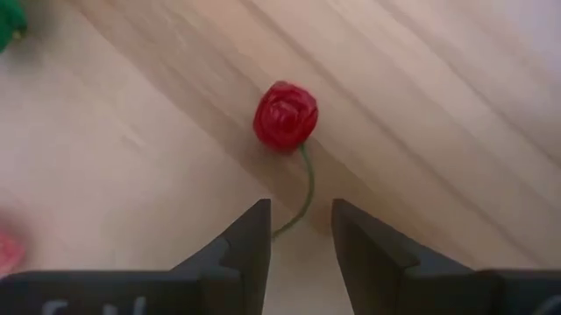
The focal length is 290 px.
pixel x=353, y=254 depth estimate: 8cm
distance from camera to pixel x=550, y=52: 12cm
pixel x=284, y=118 range from camera: 10cm
depth at pixel x=469, y=257: 12cm
measured distance pixel x=469, y=257 to pixel x=284, y=118: 10cm
